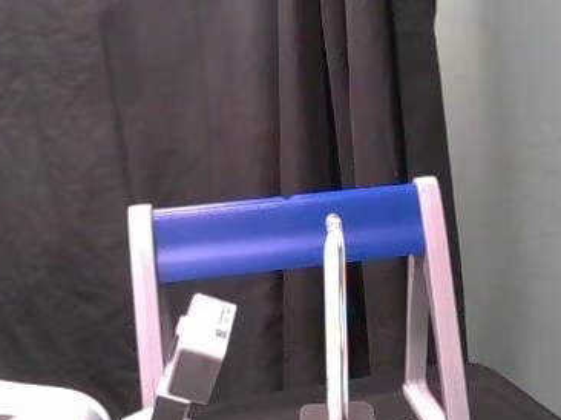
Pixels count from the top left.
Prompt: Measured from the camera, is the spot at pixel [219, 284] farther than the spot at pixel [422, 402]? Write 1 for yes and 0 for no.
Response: 1

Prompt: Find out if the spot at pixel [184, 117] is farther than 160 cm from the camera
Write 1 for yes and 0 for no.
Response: 0

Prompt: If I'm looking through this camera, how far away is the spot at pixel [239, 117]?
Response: 118.7 cm.

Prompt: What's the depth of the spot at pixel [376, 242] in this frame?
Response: 57.7 cm.

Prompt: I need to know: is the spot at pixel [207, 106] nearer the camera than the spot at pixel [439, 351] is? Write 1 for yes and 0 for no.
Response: 0

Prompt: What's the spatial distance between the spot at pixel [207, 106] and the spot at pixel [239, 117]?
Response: 7.8 cm.

